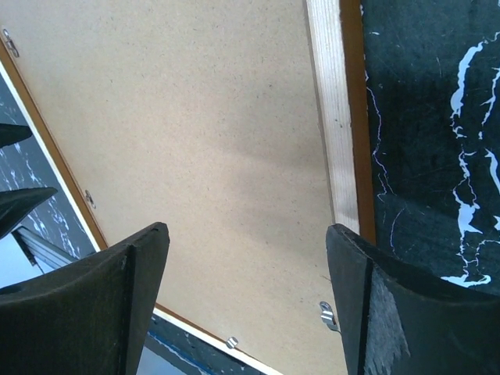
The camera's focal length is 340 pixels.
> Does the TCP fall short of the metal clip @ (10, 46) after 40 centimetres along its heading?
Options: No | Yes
No
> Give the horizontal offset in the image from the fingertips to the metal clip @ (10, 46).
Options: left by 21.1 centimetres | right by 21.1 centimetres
left by 21.1 centimetres
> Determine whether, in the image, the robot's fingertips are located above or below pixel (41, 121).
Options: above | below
below
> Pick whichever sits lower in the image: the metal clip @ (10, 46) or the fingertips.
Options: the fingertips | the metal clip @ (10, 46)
the fingertips
